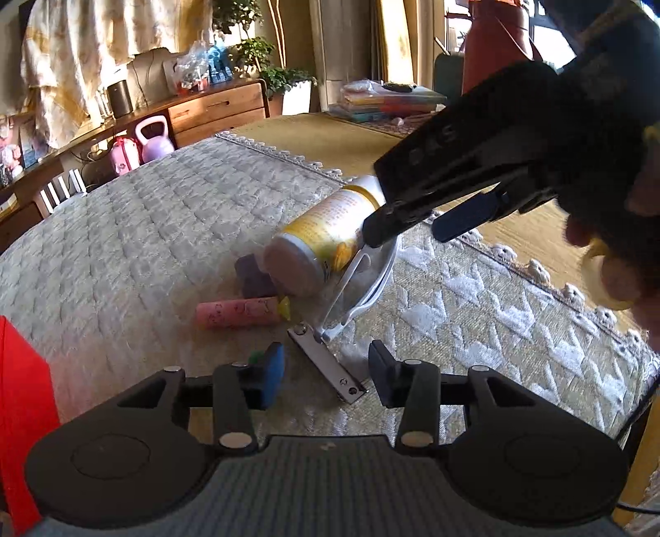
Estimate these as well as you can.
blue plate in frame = no
spatial distance the yellow-and-white bottle at (326, 231) to the surface at (537, 262) = 171mm
pixel of the purple block = (252, 281)
deeper of the surface at (91, 157) and the pink tube = the surface at (91, 157)
closer one (the surface at (398, 177), the surface at (302, 51)) = the surface at (398, 177)
grey quilted cloth (x, y) = (144, 231)
camera proximity the surface at (75, 382) vs the surface at (100, 205) = the surface at (75, 382)
